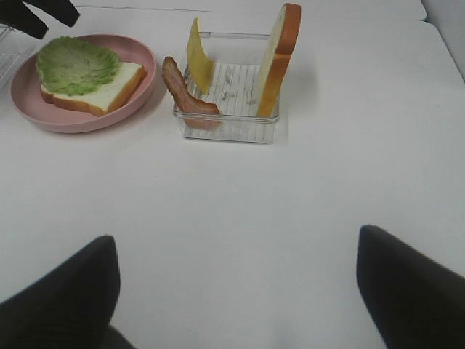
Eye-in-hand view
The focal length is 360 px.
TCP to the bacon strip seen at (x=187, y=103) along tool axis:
0.36 metres
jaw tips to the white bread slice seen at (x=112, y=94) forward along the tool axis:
0.41 metres
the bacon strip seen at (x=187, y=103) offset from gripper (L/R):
0.05 metres left
